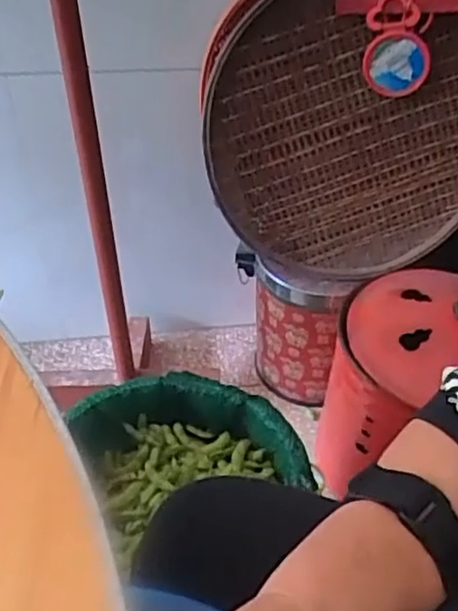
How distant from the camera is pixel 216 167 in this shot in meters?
1.182

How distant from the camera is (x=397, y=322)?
1.054 meters

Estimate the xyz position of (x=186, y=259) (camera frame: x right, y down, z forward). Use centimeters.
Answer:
(-10.6, -11.8, 176.8)

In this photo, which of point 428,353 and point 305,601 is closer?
point 305,601

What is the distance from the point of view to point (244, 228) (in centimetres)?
121.7

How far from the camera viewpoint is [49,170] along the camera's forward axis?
4.456 ft

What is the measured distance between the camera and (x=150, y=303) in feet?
6.090

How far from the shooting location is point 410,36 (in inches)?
45.68

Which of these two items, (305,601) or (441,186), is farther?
(441,186)

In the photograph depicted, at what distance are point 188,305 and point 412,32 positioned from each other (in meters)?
0.949

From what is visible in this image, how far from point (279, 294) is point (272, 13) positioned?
48.0cm

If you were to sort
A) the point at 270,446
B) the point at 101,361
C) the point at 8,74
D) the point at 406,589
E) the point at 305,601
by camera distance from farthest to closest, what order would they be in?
1. the point at 101,361
2. the point at 8,74
3. the point at 270,446
4. the point at 406,589
5. the point at 305,601

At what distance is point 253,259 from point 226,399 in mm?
430

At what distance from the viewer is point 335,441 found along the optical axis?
3.977ft

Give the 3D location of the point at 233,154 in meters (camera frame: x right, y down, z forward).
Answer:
(0.009, -0.257, 1.174)

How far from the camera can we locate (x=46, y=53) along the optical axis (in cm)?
105.7

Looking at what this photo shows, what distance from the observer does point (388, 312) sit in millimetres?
1074

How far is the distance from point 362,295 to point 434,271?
0.166 meters

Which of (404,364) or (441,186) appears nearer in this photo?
(404,364)

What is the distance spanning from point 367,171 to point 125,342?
0.540m

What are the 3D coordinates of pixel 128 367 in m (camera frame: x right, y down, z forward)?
(-0.191, 0.117, 1.321)

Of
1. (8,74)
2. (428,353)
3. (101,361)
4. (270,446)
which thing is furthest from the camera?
(101,361)

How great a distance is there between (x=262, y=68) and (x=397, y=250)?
40.8cm
